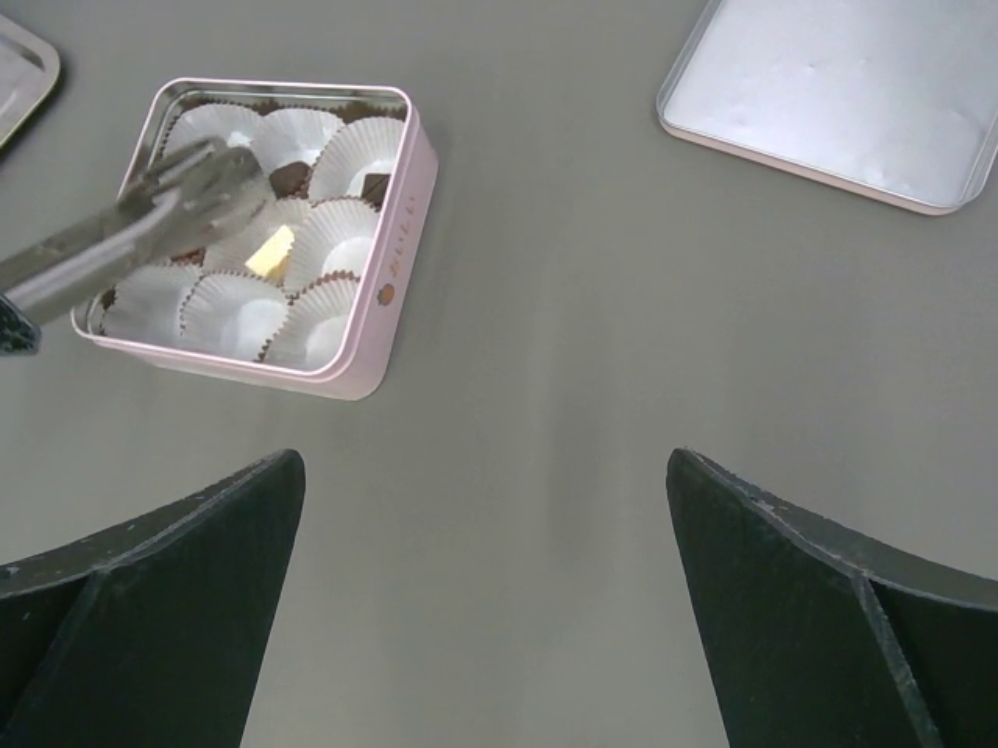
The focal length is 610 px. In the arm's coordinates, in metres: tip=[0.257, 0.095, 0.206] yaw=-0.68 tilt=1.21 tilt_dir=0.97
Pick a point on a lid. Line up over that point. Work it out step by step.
Lid: at (867, 97)
Spot straight below the gripper: (559, 528)
Error right in the image ~ 0.192 m
Error up in the image ~ 0.243 m
Image right, in the arm's axes = (cos(yaw), sin(yaw)) = (cos(-0.68), sin(-0.68)) = (0.778, -0.629)
Image up, in the arm's axes = (-sin(yaw), cos(yaw)) = (0.629, 0.778)
Move = error right * image right + error up * image up = 0.192 * (0.778, -0.629) + 0.243 * (0.629, 0.778) = (0.302, 0.068) m
Target = tip + move = (0.257, 0.095) + (0.302, 0.068) = (0.559, 0.163) m
Length of the move = sqrt(0.302**2 + 0.068**2) = 0.310 m
Lined up before the move (within 0.02 m)? 0.310 >= 0.02, so no
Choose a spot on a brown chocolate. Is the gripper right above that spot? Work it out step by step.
Brown chocolate: at (289, 178)
Spot straight below the gripper: (559, 528)
Error right in the image ~ -0.168 m
Error up in the image ~ 0.225 m
Image right, in the arm's axes = (cos(yaw), sin(yaw)) = (cos(-0.68), sin(-0.68)) = (0.778, -0.629)
Image up, in the arm's axes = (-sin(yaw), cos(yaw)) = (0.629, 0.778)
Move = error right * image right + error up * image up = -0.168 * (0.778, -0.629) + 0.225 * (0.629, 0.778) = (0.011, 0.281) m
Target = tip + move = (0.257, 0.095) + (0.011, 0.281) = (0.268, 0.376) m
Length of the move = sqrt(0.011**2 + 0.281**2) = 0.281 m
Lined up (within 0.02 m)? 0.281 >= 0.02, so no
